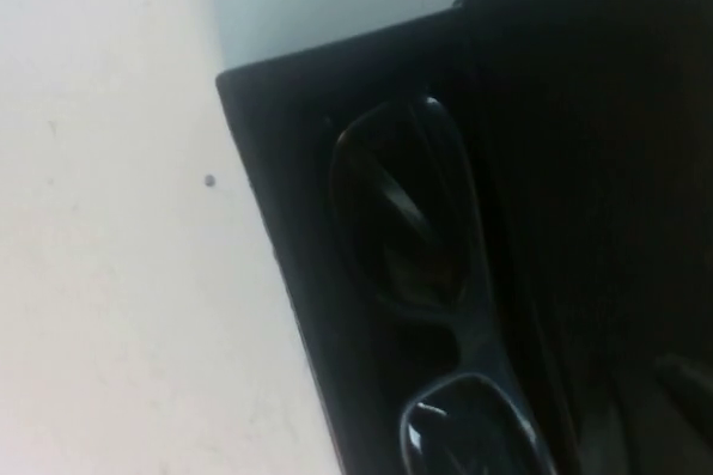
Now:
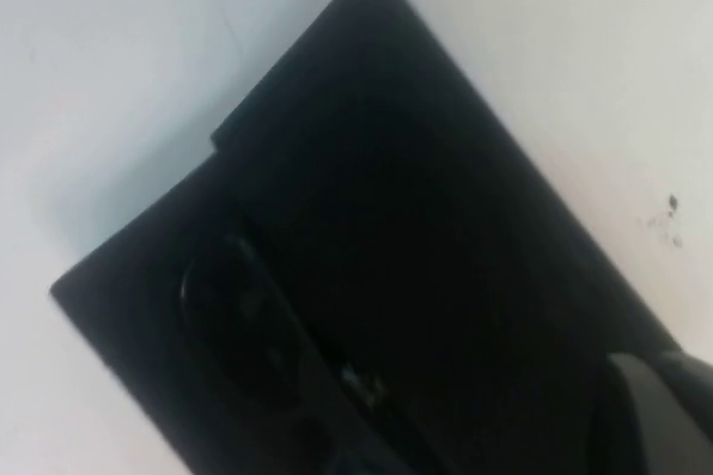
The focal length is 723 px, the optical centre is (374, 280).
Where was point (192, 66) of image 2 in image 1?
out of view
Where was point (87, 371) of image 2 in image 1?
[175, 185]
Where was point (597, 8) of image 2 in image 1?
out of view
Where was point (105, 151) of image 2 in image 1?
out of view
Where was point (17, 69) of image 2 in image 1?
out of view
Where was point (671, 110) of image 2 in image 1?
out of view
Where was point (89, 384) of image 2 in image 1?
[171, 200]
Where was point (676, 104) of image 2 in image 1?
out of view
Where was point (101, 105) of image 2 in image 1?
out of view
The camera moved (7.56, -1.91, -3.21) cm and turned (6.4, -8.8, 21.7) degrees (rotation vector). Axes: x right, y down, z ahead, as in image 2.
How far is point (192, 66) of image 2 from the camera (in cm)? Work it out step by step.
Match in image 1: out of view, so can't triangulate
Depth ≈ 26.3 cm
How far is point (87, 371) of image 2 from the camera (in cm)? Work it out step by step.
Match in image 1: (175, 185)
Lens distortion: small
With the camera's turn undone = (175, 185) rotated by (-6.4, 8.8, -21.7) degrees = (283, 323)
Disparity in x = 283 - 87 = 196 px
Pixels from centre = 283 - 374 = -91 px
Depth = (focal length · move right - pixels from centre · move ahead) / disparity = (723 · 7.56 - (-91) · (-3.21)) / 196 = (5465.88 - 292.11) / 196 = 5173.77 / 196 = 26.4 cm
